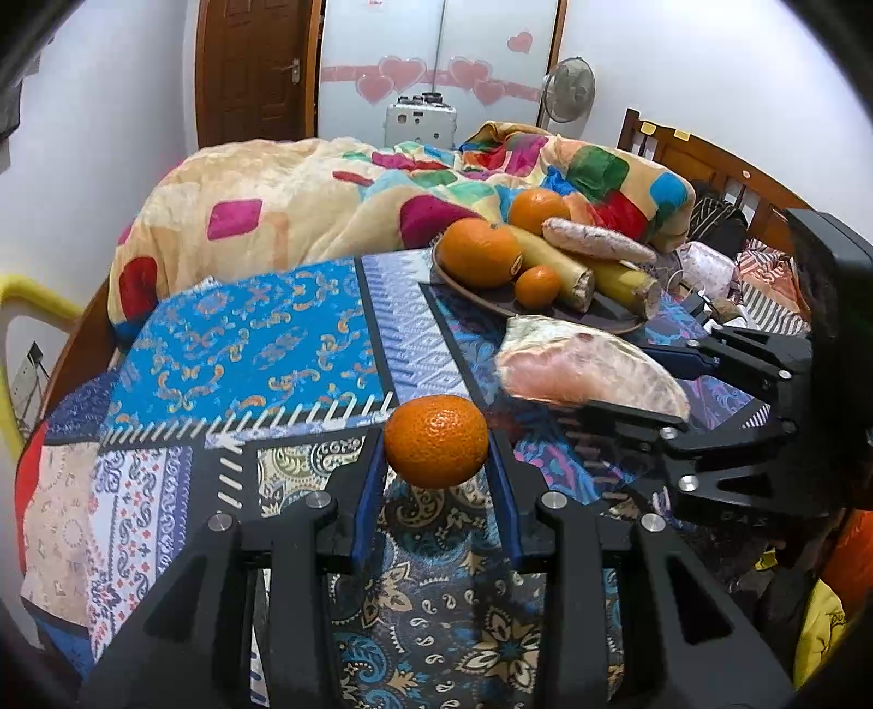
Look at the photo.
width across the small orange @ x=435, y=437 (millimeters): 34
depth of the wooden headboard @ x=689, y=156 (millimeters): 963
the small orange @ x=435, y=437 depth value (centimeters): 10.2
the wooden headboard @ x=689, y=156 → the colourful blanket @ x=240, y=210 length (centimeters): 163.7
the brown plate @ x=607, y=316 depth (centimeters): 24.7
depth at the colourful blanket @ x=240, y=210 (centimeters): 43.0
